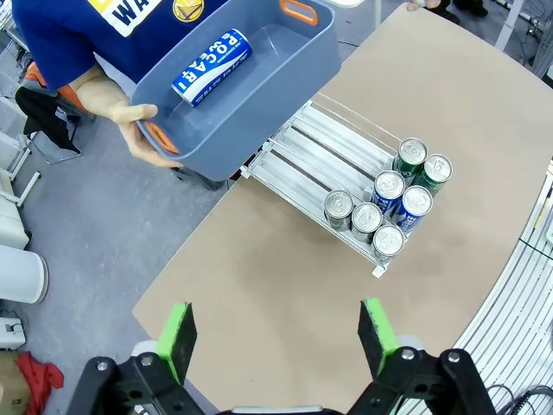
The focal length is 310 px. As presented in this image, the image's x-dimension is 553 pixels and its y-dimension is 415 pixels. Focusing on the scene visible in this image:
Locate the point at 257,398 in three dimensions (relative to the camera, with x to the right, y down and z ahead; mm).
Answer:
(-41, 394, 571)

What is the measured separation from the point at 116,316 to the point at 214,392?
1344 mm

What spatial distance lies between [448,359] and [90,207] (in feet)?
7.327

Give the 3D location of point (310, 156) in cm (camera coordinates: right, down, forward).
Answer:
(7.3, -12.0, 68.2)

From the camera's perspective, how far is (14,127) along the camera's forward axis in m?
2.356

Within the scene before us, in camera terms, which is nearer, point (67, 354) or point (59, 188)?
point (67, 354)

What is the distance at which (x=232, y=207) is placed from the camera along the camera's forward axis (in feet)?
2.278

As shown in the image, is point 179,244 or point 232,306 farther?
point 179,244

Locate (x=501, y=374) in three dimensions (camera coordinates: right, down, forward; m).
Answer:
(0.573, 0.421, 0.566)

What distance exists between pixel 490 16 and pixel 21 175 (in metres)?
4.293

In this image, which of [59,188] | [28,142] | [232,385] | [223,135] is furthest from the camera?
[28,142]

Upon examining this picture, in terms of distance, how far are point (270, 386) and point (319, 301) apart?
20.9 cm

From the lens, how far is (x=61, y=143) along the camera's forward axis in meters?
1.813

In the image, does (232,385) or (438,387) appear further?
(232,385)

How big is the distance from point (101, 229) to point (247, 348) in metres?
1.619

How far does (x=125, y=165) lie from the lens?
1894 mm

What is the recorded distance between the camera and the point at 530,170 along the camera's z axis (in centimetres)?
56.3

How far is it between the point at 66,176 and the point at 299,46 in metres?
2.261

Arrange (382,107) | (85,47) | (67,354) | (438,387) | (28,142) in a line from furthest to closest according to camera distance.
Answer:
(28,142), (67,354), (382,107), (85,47), (438,387)

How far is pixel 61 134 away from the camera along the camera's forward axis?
5.750 feet

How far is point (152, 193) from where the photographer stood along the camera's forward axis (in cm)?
178.9

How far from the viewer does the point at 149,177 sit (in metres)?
1.826

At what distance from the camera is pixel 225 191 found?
1.687 metres
